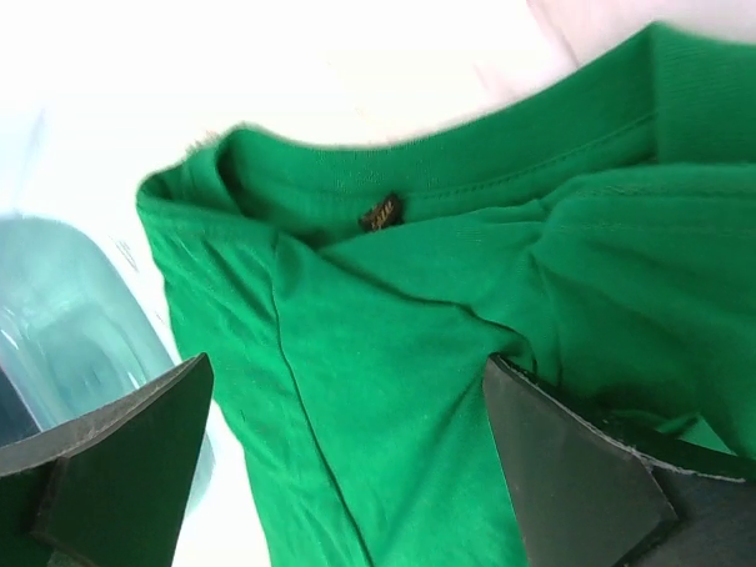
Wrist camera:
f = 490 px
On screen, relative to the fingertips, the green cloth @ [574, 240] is higher.
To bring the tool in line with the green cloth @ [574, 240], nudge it right.
